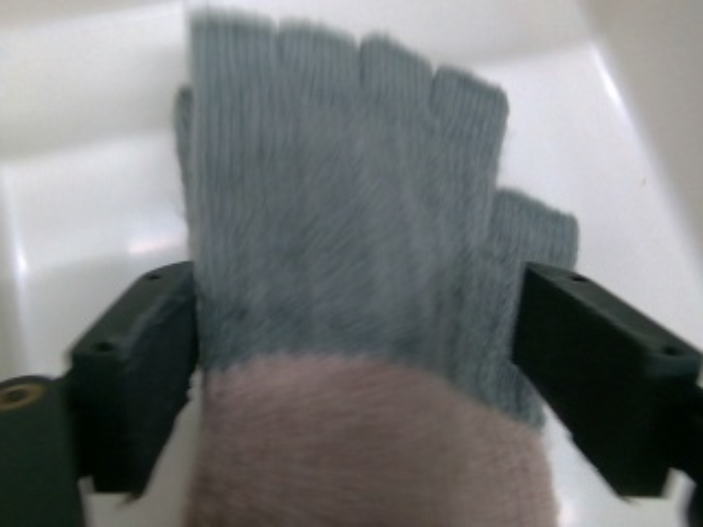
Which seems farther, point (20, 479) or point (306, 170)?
point (306, 170)

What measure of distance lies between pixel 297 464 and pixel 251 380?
0.018 metres

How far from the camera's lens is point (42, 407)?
6.0cm

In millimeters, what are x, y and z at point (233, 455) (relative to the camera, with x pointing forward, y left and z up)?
(88, 22, -36)

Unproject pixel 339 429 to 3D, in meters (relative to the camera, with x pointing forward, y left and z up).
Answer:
(0.094, 0.003, -0.033)

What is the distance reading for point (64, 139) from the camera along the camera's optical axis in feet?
0.478

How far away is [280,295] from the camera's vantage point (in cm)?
10.3

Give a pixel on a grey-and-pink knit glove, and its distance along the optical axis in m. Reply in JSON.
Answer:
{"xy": [346, 253], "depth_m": 0.114}

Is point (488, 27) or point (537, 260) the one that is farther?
point (488, 27)

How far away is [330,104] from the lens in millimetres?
134

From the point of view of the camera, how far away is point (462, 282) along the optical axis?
0.123 m

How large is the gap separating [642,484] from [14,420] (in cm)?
8.8

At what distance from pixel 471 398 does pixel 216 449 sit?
0.057 meters

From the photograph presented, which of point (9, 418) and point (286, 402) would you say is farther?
point (286, 402)

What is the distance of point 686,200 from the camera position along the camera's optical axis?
6.46 inches

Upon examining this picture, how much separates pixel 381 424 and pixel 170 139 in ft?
0.365

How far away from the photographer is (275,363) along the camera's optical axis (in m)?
0.098

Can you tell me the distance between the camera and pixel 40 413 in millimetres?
58
